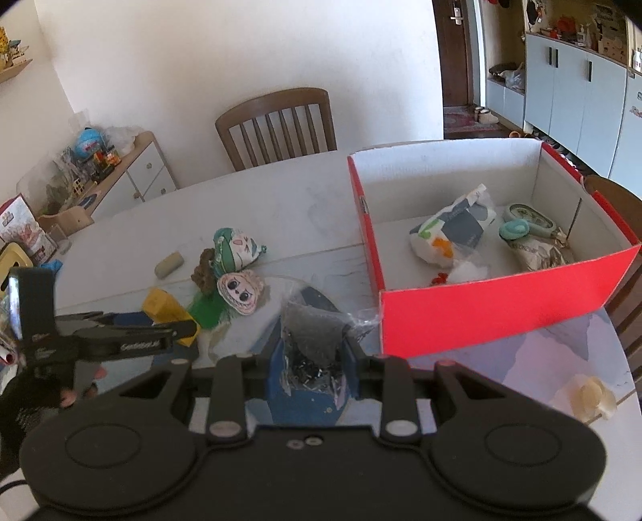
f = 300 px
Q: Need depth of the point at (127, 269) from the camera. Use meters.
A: Depth: 0.446 meters.
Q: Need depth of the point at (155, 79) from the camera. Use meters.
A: Depth: 0.866 meters.
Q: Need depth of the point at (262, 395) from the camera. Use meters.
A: Depth: 0.093 meters.
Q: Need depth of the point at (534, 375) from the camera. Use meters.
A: Depth: 0.203 meters.
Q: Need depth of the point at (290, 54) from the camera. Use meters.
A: Depth: 0.880 meters.
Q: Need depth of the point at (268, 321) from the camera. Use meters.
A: Depth: 0.315 meters.
